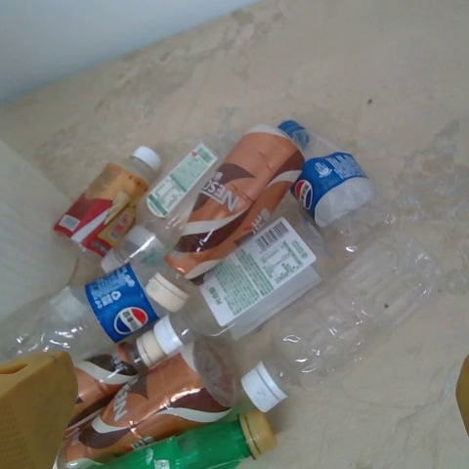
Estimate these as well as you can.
### Which of the two gets the larger horizontal pixel coordinate, the green bottle seen at (217, 445) or the blue label seen at (123, 310)?
the green bottle

### Is the blue label seen at (123, 310)'s pixel x-coordinate greater than half the image width?
no

### Hand placement for shoving the blue-capped bottle seen at (334, 188) toward the gripper: right or left side of it, from the camera's view?
right

### Cutting a strip off one side of this photo to lose the green bottle seen at (217, 445) but keep the blue-capped bottle seen at (334, 188), which side should I cut, right or left?
left

### Which side of the photo, bottom or top, should a crop start from so that the blue label seen at (123, 310) disappears before the blue-capped bottle seen at (334, 188)?
bottom

